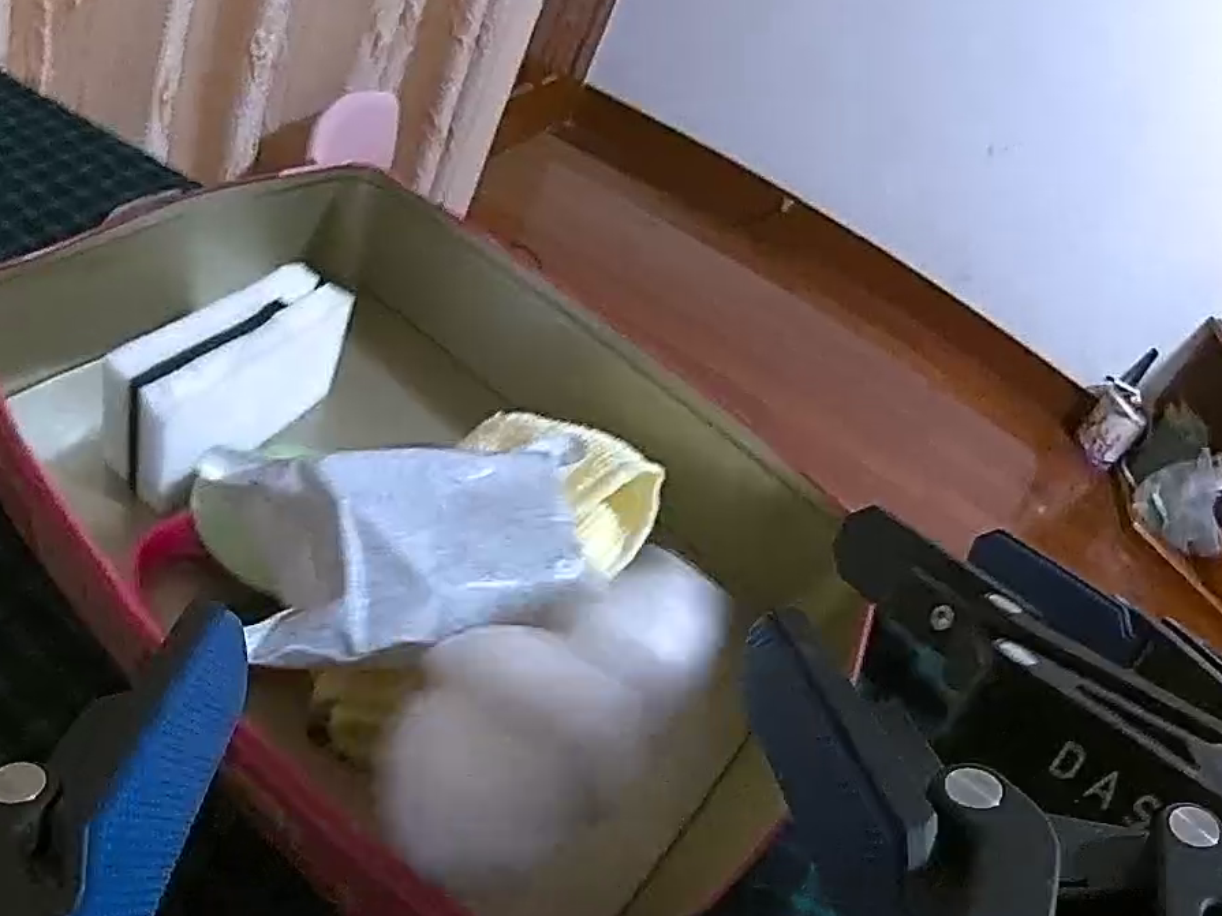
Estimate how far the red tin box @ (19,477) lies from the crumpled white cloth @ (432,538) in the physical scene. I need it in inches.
~4 inches

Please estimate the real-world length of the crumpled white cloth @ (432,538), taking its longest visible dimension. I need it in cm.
I'd guess 9 centimeters.

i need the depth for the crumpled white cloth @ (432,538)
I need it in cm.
18 centimeters.

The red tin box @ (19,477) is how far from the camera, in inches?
Roughly 7 inches.

